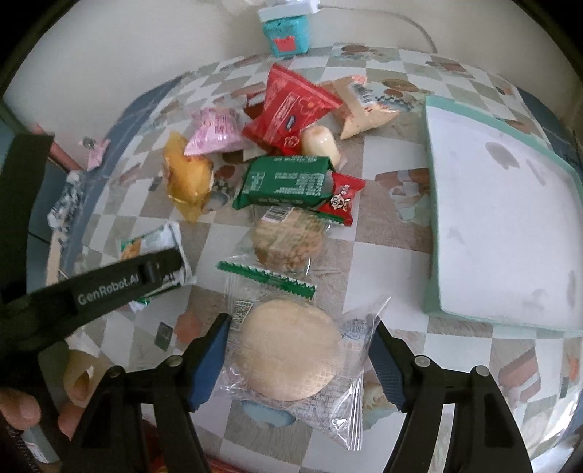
Question: Which is further off, point (242,177) or point (453,195)?
a. point (242,177)
b. point (453,195)
Answer: a

Question: does the round wafer bag at (292,349) sit further than 5 cm away from the lens
a. Yes
b. No
Answer: a

Question: Please tell me the depth of point (207,136) as seen from the camera.
a. 18.6 cm
b. 11.0 cm
Answer: a

Question: How much distance separates the camera from point (241,120)?
a. 23.1 cm
b. 38.3 cm
Answer: a

Question: Is point (427,408) more than 2 cm from where the picture was taken?
a. Yes
b. No
Answer: a

